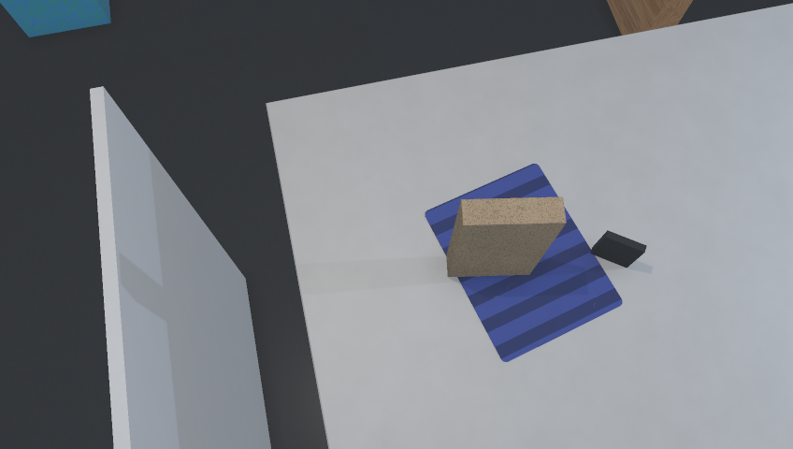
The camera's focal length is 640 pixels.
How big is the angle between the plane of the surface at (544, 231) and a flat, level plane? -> 90 degrees
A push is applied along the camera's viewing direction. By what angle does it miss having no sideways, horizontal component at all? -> 21 degrees
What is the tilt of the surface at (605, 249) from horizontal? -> 90 degrees
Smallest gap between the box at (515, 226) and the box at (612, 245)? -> 97 millimetres
